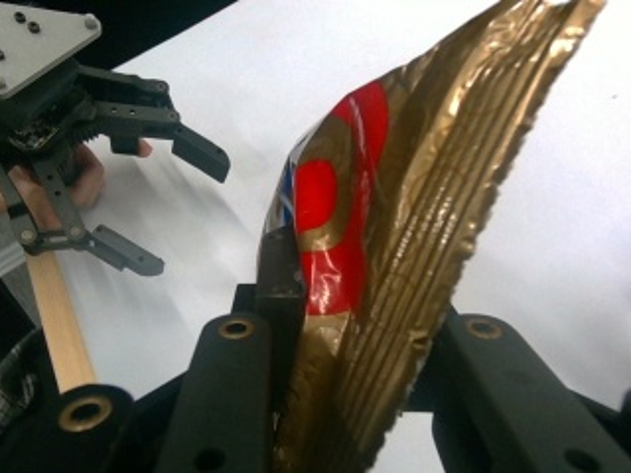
Operator: The spot at pixel (89, 235) nearer to the lens than the bag at (389, 227)?
Robot: no
Operator: nearer the camera? the spot at pixel (174, 278) or the spot at pixel (241, 361)
Tell me briefly.
Robot: The spot at pixel (241, 361), it seems.
Operator: Checking: how far is the spot at pixel (174, 140) from my camera right now? A rough figure will do. Tell me briefly.
Robot: I'd estimate 26 centimetres.
Operator: Depth estimate for the spot at pixel (119, 107), please. A rough figure will do. Tell me briefly.
Robot: About 25 centimetres.
Operator: Is it the spot at pixel (584, 162) or the spot at pixel (446, 343) that's closer to the camera? Tell me briefly.
Robot: The spot at pixel (446, 343).
Operator: distance from the bag at (389, 227) to the spot at pixel (119, 107)? A rough figure will do. Tell me briefly.
Robot: Estimated: 24 centimetres.
